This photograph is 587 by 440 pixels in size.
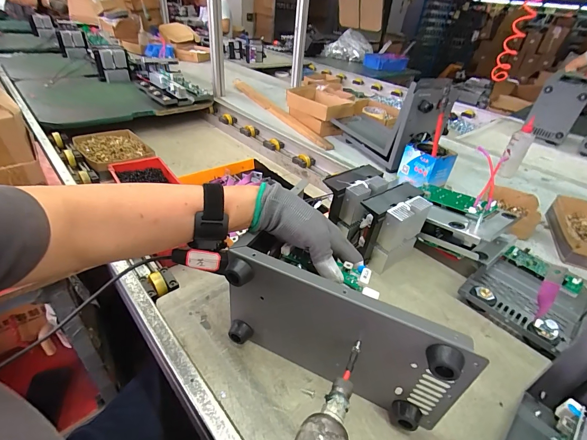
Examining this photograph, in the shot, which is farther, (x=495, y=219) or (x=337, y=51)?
(x=337, y=51)

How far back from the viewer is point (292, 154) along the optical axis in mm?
1003

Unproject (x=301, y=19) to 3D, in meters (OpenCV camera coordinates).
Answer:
(0.038, -0.925, 1.409)

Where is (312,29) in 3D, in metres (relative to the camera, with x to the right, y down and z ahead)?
(0.135, -1.329, 2.137)

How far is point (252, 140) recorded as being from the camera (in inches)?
42.54

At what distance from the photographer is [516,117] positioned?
4.749 feet

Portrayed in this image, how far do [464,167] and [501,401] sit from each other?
2.367ft

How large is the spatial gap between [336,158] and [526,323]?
63.0cm

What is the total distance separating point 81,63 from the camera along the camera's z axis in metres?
1.481

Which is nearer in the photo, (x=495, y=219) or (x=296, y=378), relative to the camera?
(x=296, y=378)

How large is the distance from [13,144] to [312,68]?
1861mm

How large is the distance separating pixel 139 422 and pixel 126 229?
379 mm

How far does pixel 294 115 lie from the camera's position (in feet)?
3.738

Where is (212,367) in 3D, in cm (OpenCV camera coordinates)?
(-10.1, 18.4, 38.1)

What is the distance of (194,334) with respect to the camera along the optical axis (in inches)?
16.34

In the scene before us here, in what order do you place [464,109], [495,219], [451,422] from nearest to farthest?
1. [451,422]
2. [495,219]
3. [464,109]

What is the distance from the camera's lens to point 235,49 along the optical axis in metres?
1.983

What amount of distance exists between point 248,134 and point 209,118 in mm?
215

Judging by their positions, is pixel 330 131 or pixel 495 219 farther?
pixel 330 131

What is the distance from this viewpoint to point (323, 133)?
1037 millimetres

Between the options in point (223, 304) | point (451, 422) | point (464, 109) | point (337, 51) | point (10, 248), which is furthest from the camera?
point (337, 51)

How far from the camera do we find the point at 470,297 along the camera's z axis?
493mm

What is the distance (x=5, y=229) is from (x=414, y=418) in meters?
0.413
